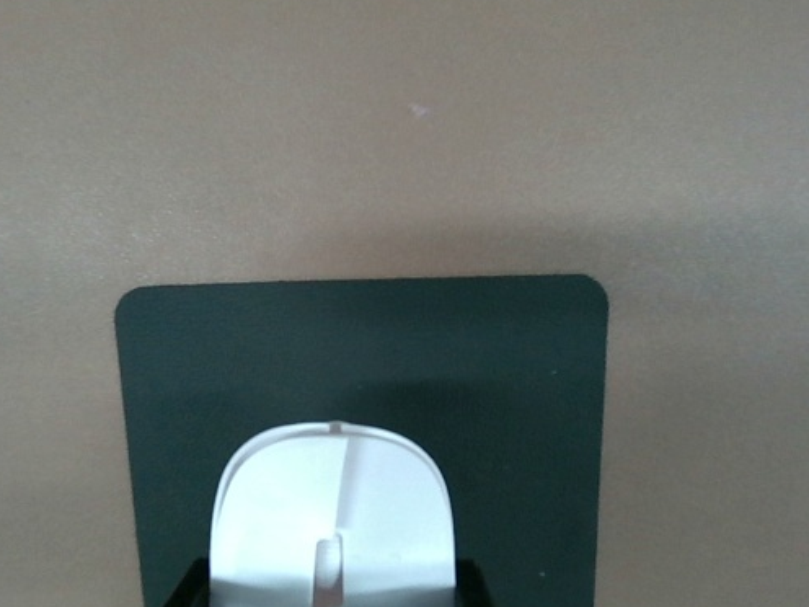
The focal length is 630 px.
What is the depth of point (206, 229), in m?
0.20
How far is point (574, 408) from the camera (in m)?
0.22
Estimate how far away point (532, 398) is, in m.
0.22
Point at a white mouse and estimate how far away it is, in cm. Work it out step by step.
Location: (330, 581)
Endpoints: (211, 590), (454, 590)
Apparent size = 454 - 211 = 243 px
Real size ~ 5.3 cm
Distance from the camera = focal length * real size / apparent size = 630 * 5.3 / 243 = 13.7 cm
